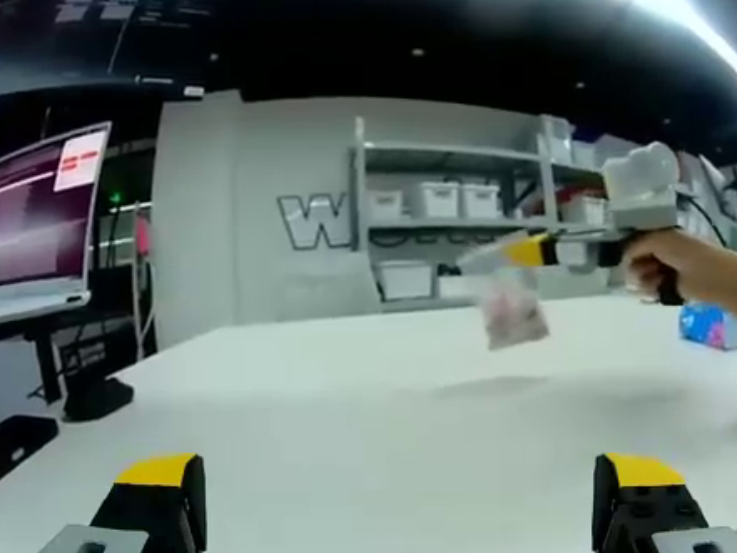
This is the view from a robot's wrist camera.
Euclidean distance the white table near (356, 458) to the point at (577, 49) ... 3.71 metres.
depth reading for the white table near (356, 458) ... 0.22 metres.
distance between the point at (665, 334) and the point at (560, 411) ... 0.43 metres.
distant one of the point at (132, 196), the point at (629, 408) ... The point at (132, 196).
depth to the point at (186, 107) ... 2.67 metres.
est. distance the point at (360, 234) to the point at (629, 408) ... 2.25 metres.
